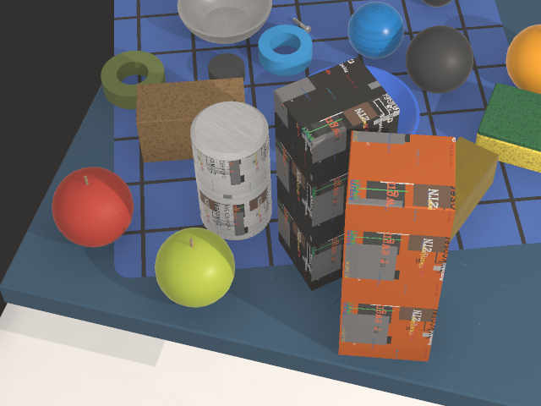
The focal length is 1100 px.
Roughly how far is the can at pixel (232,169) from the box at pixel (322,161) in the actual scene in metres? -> 0.112 metres
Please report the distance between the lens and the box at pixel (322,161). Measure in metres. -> 0.827 metres
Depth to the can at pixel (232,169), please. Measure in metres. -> 0.914 metres
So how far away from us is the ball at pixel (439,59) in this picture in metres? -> 1.053 metres
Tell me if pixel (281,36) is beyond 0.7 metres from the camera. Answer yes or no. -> yes
